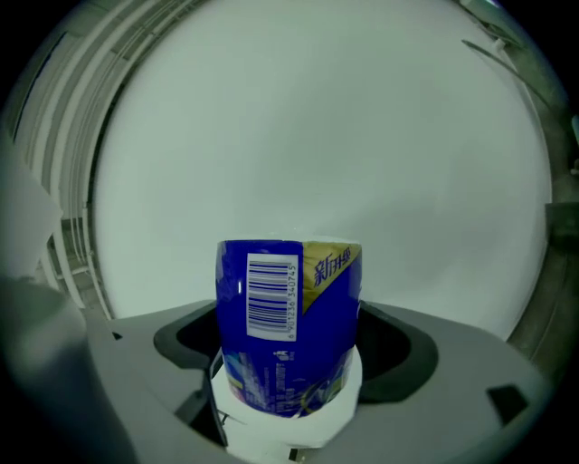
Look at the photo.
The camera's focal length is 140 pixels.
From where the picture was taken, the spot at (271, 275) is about 6.0 centimetres away.
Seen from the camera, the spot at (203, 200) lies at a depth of 20.1 centimetres.
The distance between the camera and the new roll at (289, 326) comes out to 5.9 centimetres.
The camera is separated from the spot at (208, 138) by 18.9 centimetres.
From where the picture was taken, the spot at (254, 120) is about 16.7 centimetres away.
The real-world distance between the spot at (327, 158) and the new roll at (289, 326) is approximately 17.1 centimetres.
